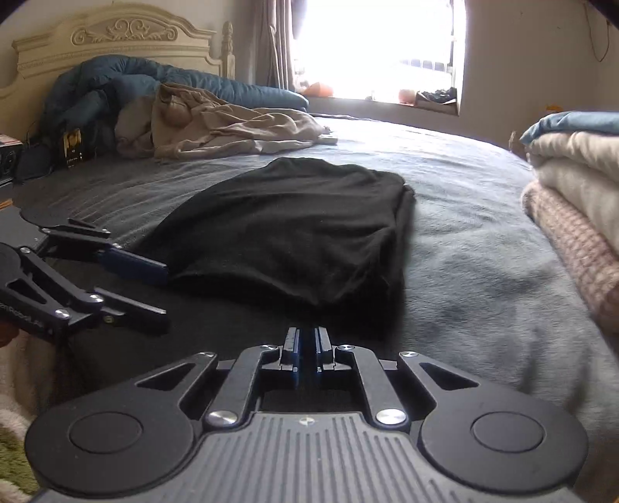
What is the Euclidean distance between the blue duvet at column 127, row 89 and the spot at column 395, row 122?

192.5 centimeters

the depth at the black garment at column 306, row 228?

24.6 centimeters

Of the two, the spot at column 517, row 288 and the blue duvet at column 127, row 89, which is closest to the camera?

the spot at column 517, row 288

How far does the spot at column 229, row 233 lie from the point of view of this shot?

25.2 centimeters

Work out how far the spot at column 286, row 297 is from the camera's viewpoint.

19.0 centimeters

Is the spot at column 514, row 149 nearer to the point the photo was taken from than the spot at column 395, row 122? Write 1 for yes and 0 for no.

1

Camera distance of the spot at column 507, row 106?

149.8 centimeters

